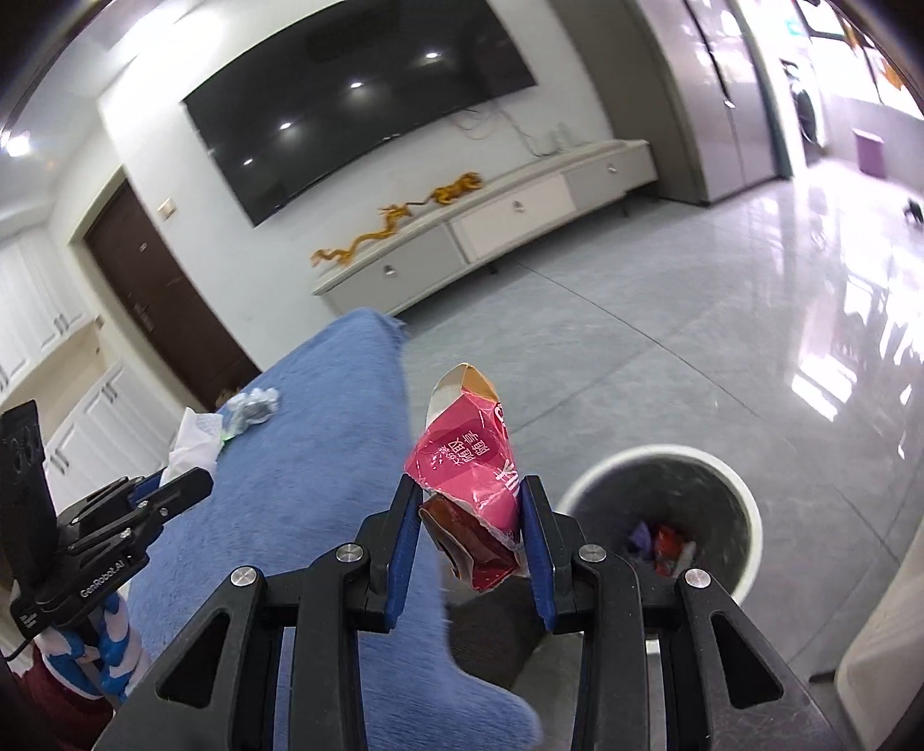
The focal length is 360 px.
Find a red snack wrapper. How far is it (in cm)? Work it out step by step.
Pixel: (463, 457)
Endpoints: (424, 489), (515, 467)
Span in pixels = √((515 − 424)² + (489 − 467)²) = 94 px
Actual span ≈ 2.9 cm
Distance = focal length × actual span ÷ span in pixels = 360 × 2.9 ÷ 94 = 11.1 cm
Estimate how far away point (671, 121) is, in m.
1.117
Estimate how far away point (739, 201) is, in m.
1.261
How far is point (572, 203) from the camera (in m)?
1.469
